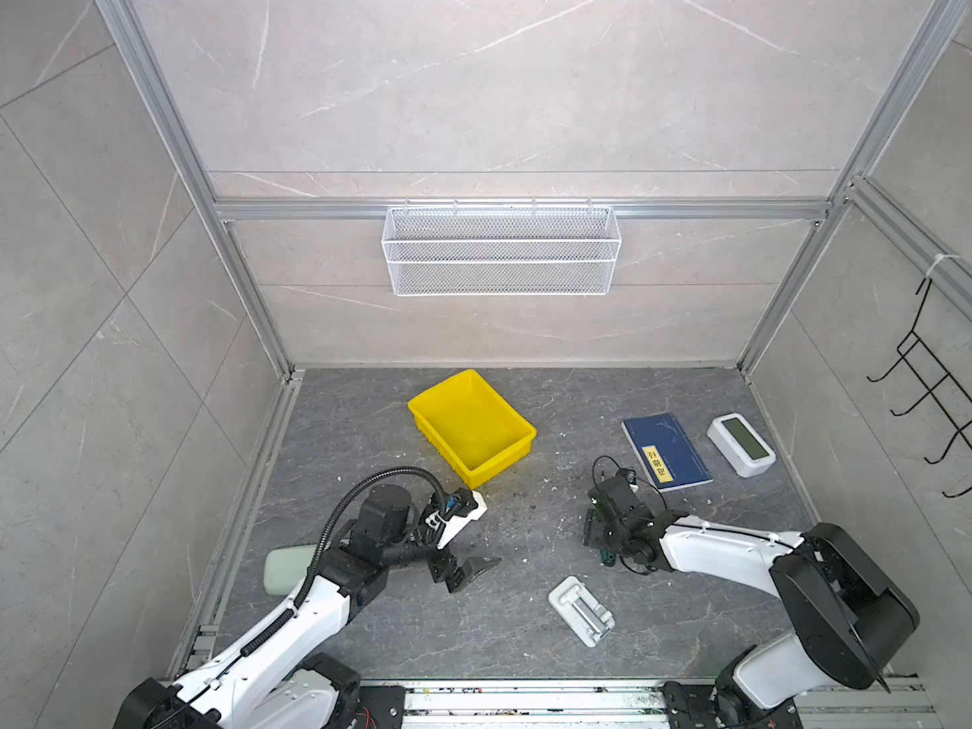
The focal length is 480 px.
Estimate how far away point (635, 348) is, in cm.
124.0
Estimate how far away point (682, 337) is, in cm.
121.1
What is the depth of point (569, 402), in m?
1.166
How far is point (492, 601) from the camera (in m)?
0.863
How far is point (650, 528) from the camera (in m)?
0.680
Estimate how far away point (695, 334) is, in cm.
120.4
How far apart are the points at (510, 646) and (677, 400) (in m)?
0.686
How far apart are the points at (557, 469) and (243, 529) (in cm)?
65.3
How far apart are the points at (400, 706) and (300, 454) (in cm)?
55.5
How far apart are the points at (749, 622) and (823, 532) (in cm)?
43.6
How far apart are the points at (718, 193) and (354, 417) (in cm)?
89.8
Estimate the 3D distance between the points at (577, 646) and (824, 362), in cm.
76.4
